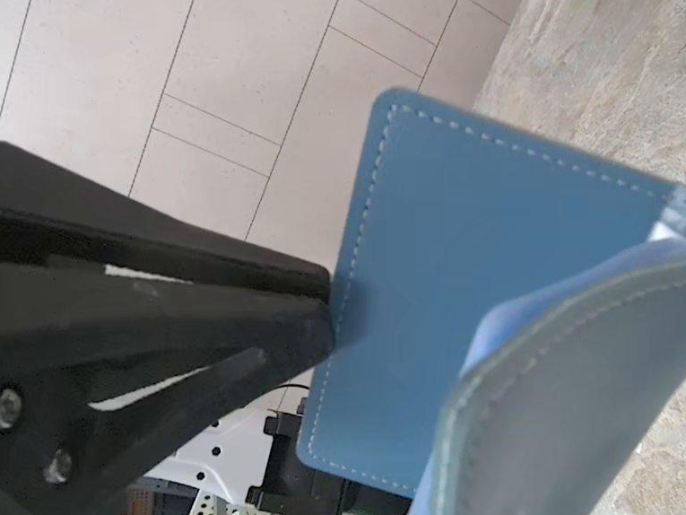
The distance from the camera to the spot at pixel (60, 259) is 13.5 cm.
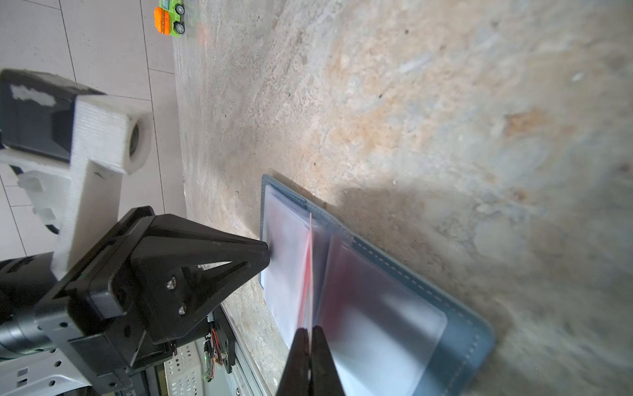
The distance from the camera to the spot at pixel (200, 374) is 61.0 cm.
